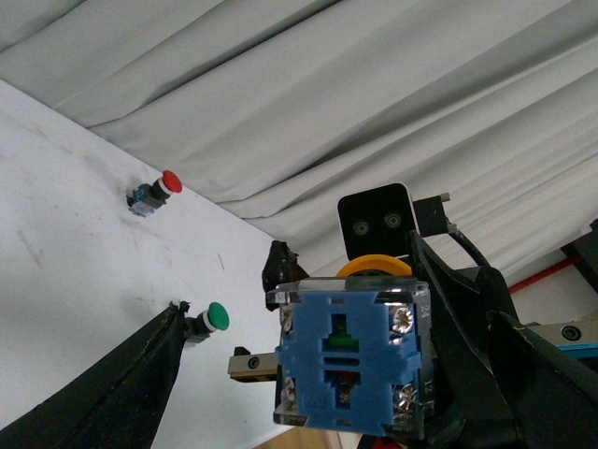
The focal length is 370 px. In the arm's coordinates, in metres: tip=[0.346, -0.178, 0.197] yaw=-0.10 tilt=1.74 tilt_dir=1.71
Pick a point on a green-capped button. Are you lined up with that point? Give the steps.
Green-capped button: pixel (217, 315)
Spot straight below the gripper: (299, 328)
Offset right in the picture ≈ 0.077 m, ignoring height (the point only appears left of the landing spot because of the viewpoint)
Offset up in the picture ≈ 0.331 m
Picture right, in the arm's axes = (cos(yaw), sin(yaw)) = (cos(-0.10), sin(-0.10)) = (0.995, -0.100)
Picture up, in the arm's axes = (-sin(yaw), cos(yaw)) = (0.100, 0.995)
Move = offset right * picture right + offset up * picture up = 0.077 * (0.995, -0.100) + 0.331 * (0.100, 0.995) = (0.110, 0.322) m
Target = tip + move = (0.346, -0.178) + (0.110, 0.322) = (0.456, 0.144) m
Length of the move = sqrt(0.110^2 + 0.322^2) = 0.340 m
Lined up (within 0.02 m)? 0.340 >= 0.02, so no
